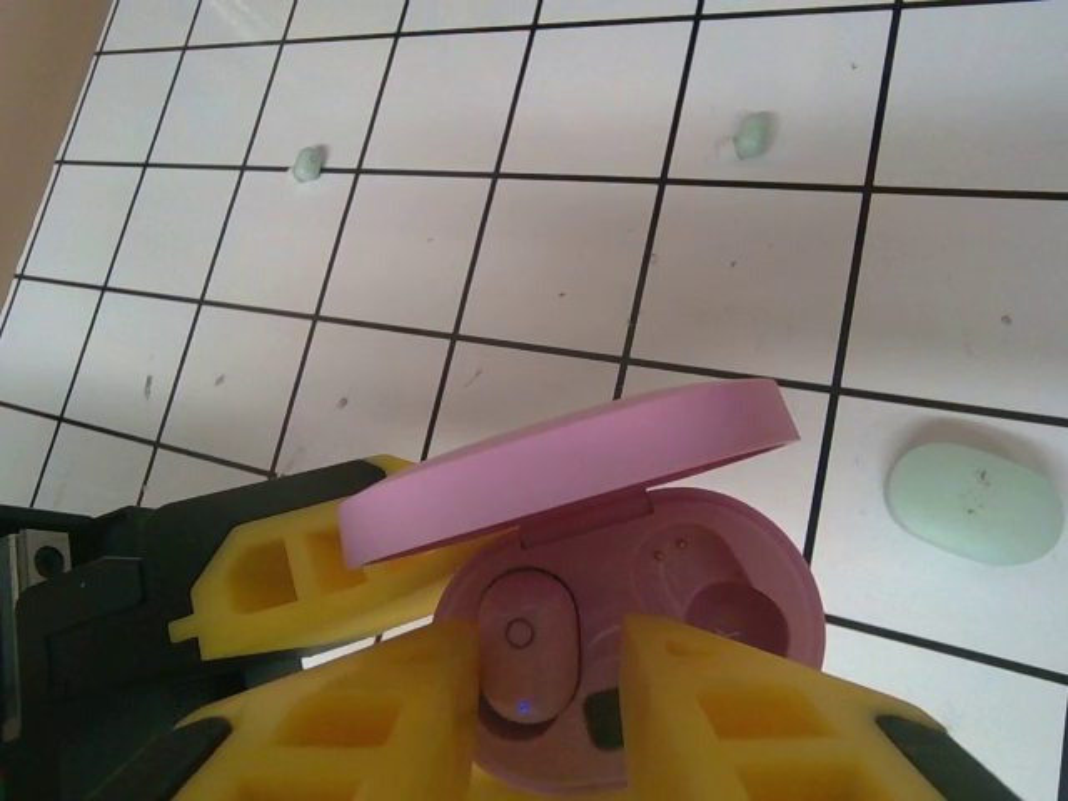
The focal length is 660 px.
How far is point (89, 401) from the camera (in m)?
0.465
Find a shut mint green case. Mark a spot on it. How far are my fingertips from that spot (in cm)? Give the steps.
Where the fingertips would meet: at (548, 650), depth ≈ 9.3 cm
Shut mint green case: at (975, 501), depth ≈ 25.0 cm
Ahead = object depth - fingertip depth = 25.0 - 9.3 = 15.7 cm
Right of the fingertips ≈ 16.7 cm
Down from the fingertips ≈ 0.2 cm
Distance = √(ahead² + right² + down²) = √(15.7² + 16.7² + 0.2²) = 22.9 cm
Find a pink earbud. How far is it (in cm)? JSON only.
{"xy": [526, 643], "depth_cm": 9.6}
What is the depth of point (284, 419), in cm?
40.2
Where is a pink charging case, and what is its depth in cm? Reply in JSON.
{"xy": [735, 576], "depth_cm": 9.9}
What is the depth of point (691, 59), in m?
0.360
